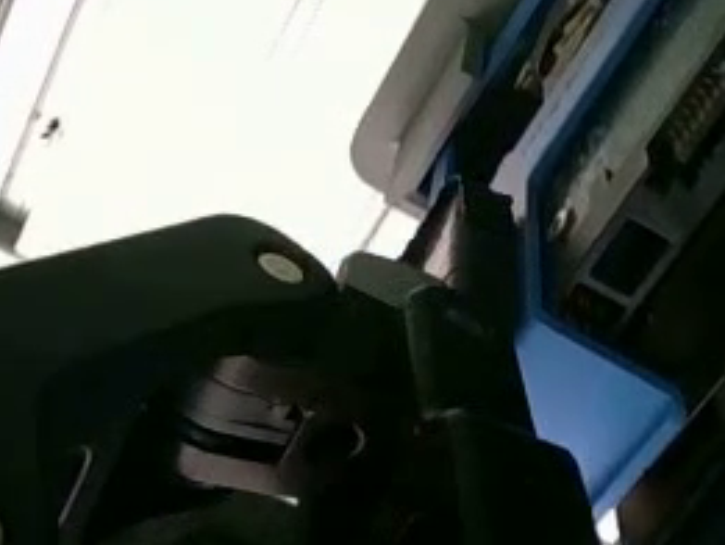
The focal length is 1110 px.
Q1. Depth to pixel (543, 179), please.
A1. Somewhere near 14.2 cm.

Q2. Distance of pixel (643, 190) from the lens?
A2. I'd estimate 11.4 cm.

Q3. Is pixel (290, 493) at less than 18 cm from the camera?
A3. yes

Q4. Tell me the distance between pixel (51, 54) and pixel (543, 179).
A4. Around 17.2 cm, point to point.

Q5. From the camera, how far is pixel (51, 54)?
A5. That's 27.9 cm.

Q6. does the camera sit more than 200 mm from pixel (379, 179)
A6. yes

